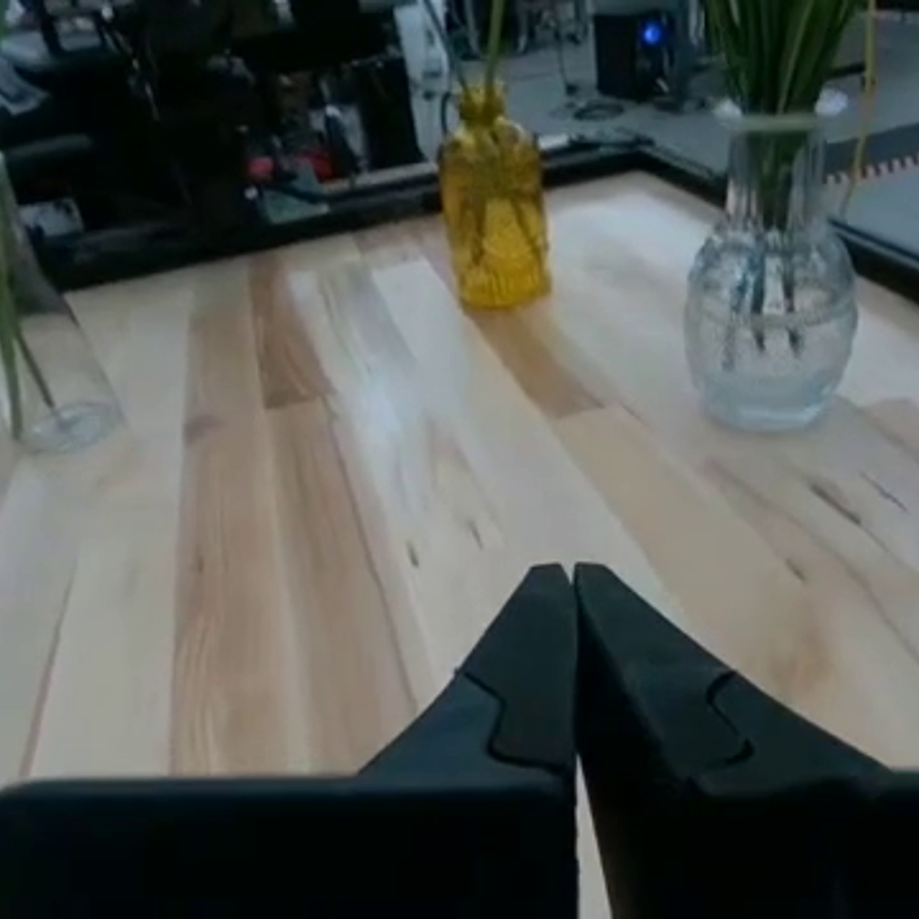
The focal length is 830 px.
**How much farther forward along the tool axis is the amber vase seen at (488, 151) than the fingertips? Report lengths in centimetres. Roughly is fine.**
43 cm

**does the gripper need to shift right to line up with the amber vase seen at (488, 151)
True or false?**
False

